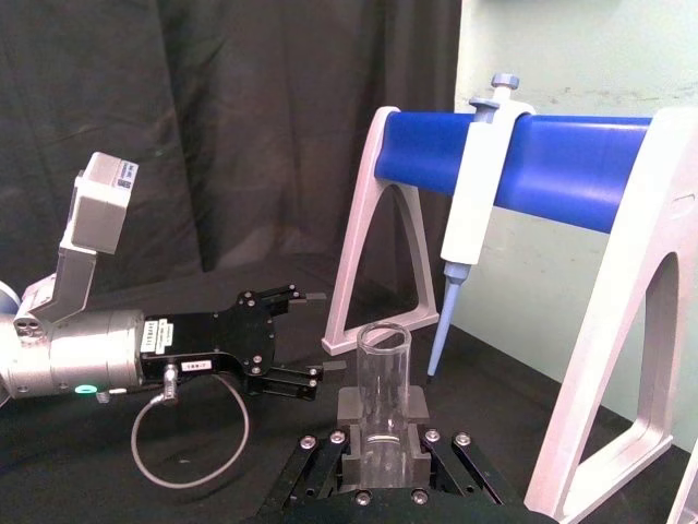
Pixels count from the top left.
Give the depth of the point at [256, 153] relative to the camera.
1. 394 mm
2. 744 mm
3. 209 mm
2
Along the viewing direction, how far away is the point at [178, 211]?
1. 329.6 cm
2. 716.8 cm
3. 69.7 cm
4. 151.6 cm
3
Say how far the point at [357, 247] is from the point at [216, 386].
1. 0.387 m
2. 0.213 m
2
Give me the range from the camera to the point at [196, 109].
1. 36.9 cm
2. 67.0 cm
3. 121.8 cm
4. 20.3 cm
2
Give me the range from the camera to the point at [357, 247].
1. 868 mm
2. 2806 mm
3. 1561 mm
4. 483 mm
4
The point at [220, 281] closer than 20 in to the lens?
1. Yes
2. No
2
